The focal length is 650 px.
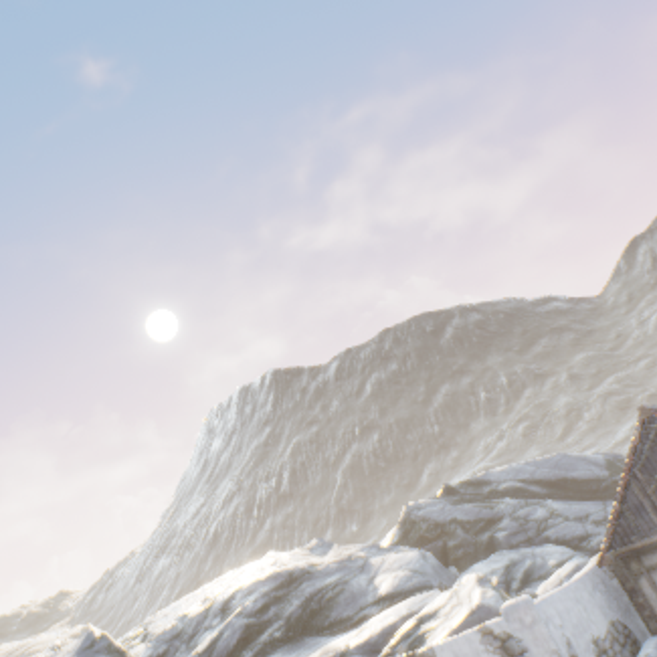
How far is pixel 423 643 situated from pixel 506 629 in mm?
6623

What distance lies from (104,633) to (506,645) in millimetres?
16633

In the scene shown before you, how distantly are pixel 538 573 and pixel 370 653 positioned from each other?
973 centimetres

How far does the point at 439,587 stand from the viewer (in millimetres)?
29213

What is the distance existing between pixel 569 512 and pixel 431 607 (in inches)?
595

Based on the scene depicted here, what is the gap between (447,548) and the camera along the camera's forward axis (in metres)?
37.4

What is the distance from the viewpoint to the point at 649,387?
284 feet

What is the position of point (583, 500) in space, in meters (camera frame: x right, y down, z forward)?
(12.98, 8.96, 38.49)

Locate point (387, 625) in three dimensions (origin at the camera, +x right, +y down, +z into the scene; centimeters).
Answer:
(172, 1049, 2483)

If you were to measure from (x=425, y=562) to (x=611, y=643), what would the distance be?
13828 mm

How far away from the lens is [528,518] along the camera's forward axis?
36488mm

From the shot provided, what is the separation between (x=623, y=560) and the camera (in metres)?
19.7

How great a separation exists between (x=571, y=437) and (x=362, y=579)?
193ft

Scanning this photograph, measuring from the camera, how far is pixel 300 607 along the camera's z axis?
94.9 feet

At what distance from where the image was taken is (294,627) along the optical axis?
1104 inches

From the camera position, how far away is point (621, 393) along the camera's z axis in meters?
86.9

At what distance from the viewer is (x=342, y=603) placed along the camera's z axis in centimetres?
2950

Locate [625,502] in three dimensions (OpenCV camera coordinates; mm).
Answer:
(7644, 4546, 19539)
